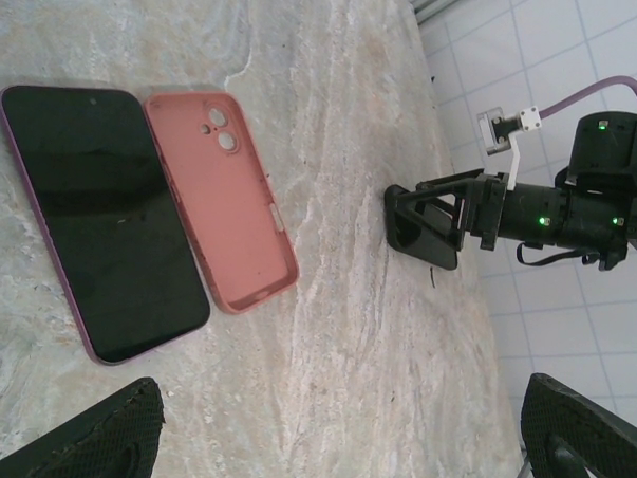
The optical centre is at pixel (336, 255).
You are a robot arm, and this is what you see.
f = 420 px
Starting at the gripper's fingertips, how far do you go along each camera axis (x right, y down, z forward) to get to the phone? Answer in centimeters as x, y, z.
(-12.6, -5.0, 12.2)
